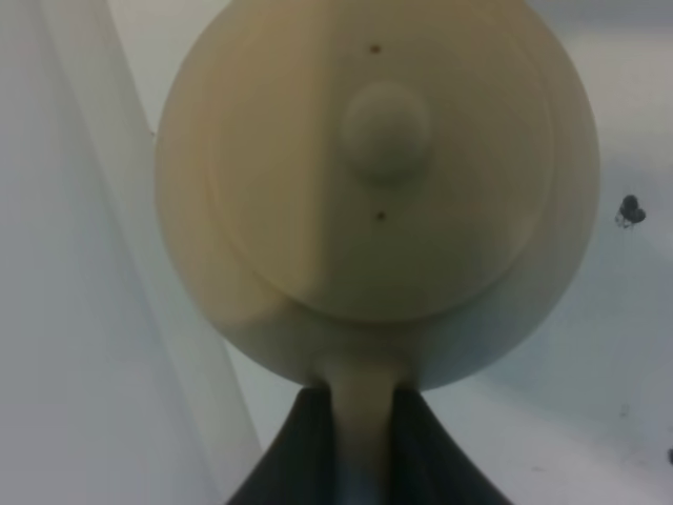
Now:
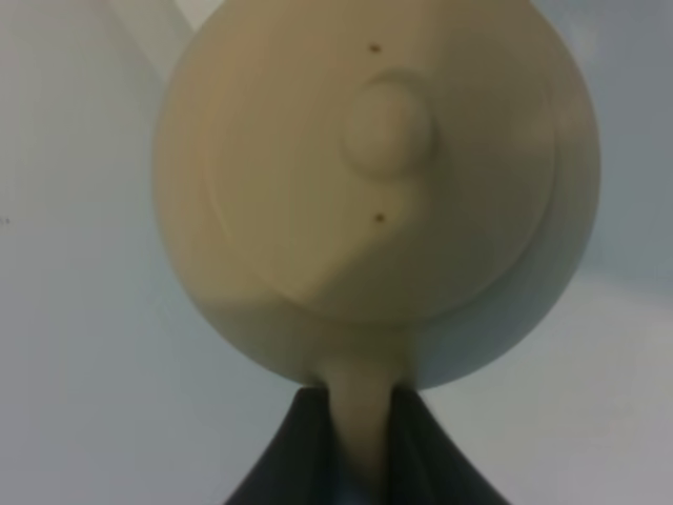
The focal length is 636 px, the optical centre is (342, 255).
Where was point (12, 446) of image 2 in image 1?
out of view
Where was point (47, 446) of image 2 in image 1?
out of view
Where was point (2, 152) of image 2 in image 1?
out of view
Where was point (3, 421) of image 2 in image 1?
out of view
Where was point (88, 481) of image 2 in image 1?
out of view
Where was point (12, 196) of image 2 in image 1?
out of view
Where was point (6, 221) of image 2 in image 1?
out of view
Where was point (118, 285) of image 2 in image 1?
out of view
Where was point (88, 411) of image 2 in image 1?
out of view
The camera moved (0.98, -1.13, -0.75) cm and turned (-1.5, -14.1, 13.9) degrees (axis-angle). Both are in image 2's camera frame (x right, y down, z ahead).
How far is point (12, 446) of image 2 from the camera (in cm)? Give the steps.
Match in image 1: out of view, so can't triangulate
Estimated depth ~ 33.3 cm
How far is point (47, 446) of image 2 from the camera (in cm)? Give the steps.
Match in image 1: out of view, so can't triangulate
Estimated depth ~ 33.2 cm
